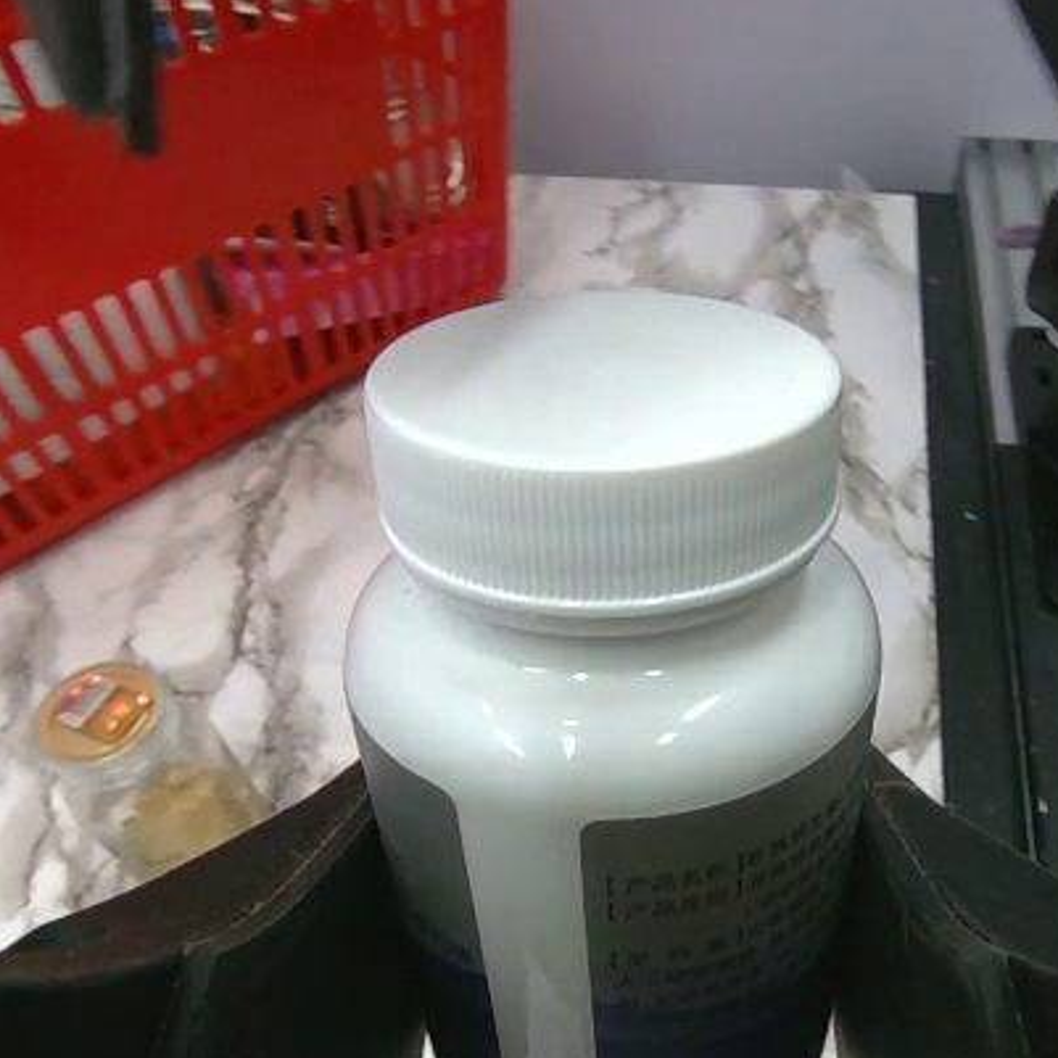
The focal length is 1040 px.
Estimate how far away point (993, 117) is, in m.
0.69
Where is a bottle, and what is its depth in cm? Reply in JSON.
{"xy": [610, 653], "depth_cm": 8.0}
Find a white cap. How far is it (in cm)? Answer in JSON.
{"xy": [600, 449], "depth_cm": 7.2}
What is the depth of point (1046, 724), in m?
0.43
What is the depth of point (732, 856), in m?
0.09
